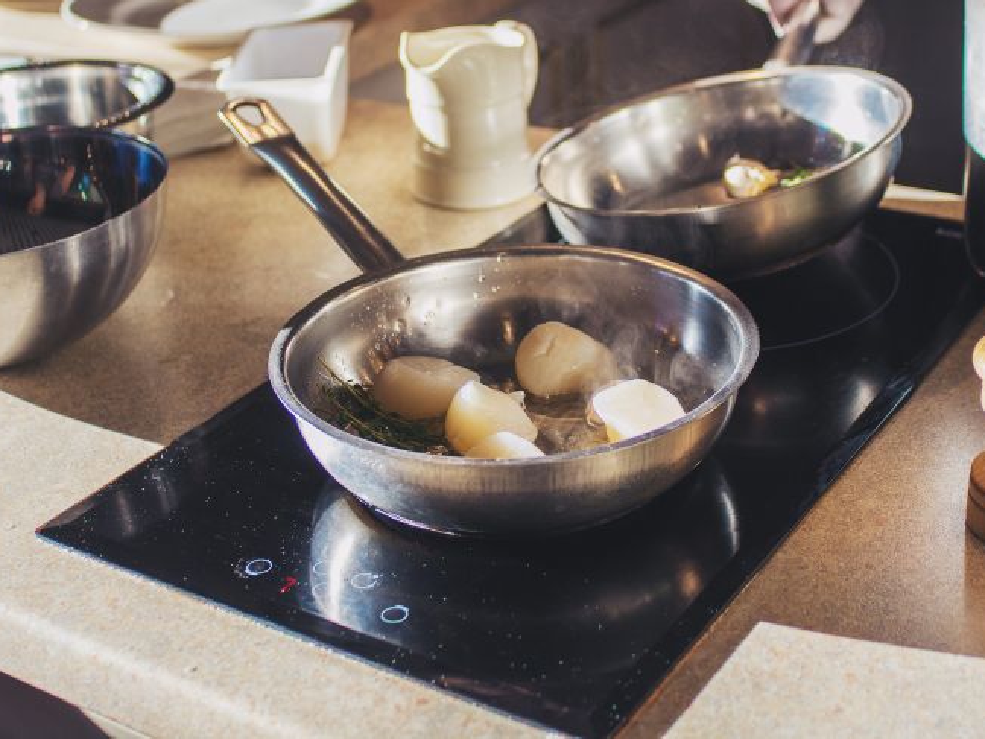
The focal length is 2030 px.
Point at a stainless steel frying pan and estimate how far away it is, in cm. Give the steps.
Pixel: (485, 342)
Endpoints: (312, 301), (722, 425)
Size in the image = √((722 - 312)² + (425 - 301)²) = 428 px
True size ≈ 23.2 cm
Distance from the camera = focal length · true size / size in the image = 2030 · 23.2 / 428 = 110.0 cm
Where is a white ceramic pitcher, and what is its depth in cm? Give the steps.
Pixel: (470, 113)
Endpoints: (470, 26), (471, 209)
Size in the image = √((471 - 470)² + (209 - 26)²) = 183 px
True size ≈ 12.1 cm
Distance from the camera = focal length · true size / size in the image = 2030 · 12.1 / 183 = 134.2 cm
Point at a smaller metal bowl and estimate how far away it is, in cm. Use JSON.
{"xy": [41, 98], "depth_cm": 141.3}
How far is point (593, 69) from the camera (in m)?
2.094
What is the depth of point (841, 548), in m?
1.003
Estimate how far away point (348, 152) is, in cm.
147.3
